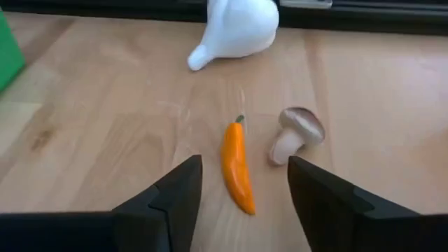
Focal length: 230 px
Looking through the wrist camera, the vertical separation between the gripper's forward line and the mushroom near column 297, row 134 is 0.6cm up.
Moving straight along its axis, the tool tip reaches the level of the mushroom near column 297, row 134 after 2.7cm.
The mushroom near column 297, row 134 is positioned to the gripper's right.
